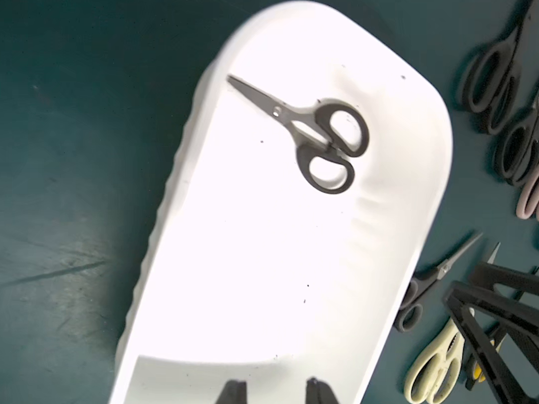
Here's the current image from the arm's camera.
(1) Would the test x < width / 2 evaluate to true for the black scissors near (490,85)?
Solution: No
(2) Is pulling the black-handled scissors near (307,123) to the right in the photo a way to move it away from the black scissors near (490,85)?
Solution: No
